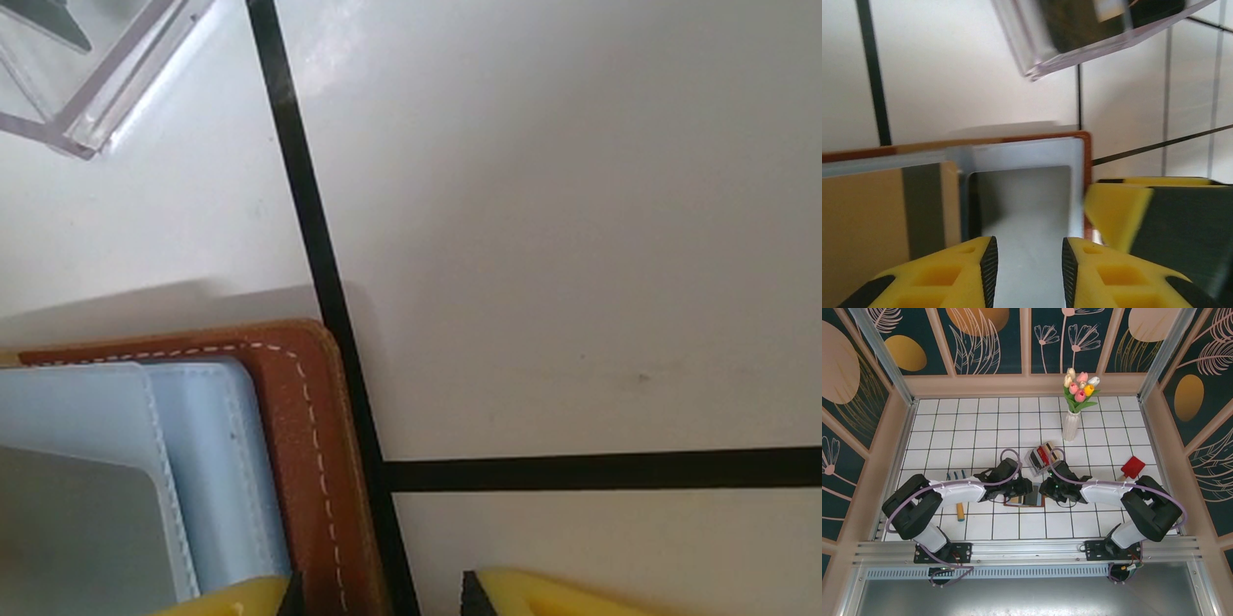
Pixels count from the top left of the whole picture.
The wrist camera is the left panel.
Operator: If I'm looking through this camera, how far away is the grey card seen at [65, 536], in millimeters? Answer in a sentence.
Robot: The grey card seen at [65, 536] lies at roughly 109 mm from the camera.
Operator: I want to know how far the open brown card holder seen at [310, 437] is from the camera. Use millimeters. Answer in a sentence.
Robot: The z-distance from the camera to the open brown card holder seen at [310, 437] is 90 mm.
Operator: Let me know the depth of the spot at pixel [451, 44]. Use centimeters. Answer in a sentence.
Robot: In camera coordinates, the spot at pixel [451, 44] has a depth of 8.0 cm.
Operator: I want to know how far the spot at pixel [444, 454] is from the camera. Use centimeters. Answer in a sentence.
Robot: The spot at pixel [444, 454] has a depth from the camera of 9.1 cm.
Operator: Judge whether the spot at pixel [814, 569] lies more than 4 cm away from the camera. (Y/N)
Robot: Y
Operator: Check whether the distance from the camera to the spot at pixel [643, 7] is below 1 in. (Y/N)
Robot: N
